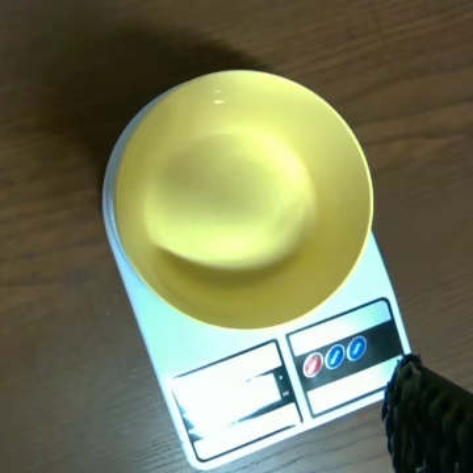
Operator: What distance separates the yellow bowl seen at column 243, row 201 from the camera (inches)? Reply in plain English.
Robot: 9 inches.
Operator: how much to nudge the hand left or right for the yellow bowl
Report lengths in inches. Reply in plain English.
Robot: Just about 1 inch right.
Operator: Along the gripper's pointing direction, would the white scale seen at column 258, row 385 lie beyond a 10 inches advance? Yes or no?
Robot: no
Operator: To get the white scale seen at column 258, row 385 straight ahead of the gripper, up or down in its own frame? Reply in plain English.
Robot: The gripper should go down.
